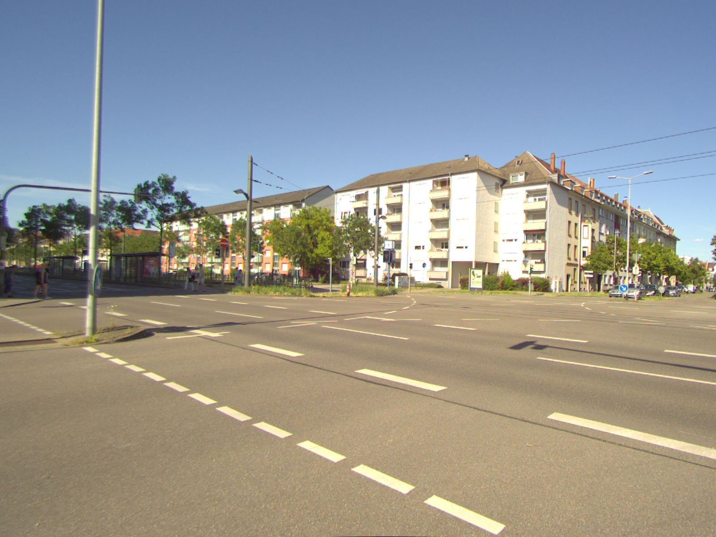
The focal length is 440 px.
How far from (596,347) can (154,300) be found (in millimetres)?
17642

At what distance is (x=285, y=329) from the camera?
35.8 feet

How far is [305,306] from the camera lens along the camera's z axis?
710 inches

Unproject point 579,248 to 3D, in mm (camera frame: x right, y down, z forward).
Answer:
(34001, -2922, 65609)

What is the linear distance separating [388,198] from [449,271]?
1492cm

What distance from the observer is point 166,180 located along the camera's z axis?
37.3 m

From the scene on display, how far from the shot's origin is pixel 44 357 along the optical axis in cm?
714

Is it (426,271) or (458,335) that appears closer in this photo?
(458,335)

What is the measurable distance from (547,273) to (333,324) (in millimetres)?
52146

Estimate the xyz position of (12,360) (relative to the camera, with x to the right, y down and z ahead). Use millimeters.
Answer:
(-5168, 1322, 6953)

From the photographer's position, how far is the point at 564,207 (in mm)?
61337

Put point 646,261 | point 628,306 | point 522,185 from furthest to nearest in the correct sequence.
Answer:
point 646,261, point 522,185, point 628,306

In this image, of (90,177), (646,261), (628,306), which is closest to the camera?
(90,177)

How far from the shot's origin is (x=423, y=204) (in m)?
61.8

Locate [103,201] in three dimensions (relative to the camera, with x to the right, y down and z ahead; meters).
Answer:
(-25.75, -6.51, 46.61)

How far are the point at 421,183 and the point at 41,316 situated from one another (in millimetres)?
54102

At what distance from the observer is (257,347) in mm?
8440

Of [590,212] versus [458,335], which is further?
[590,212]

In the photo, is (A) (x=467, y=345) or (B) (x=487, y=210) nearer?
(A) (x=467, y=345)

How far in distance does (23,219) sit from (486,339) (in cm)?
7441

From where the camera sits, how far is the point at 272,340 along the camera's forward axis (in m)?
9.12

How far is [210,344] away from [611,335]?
933 centimetres

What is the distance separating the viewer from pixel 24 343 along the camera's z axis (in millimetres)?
8331
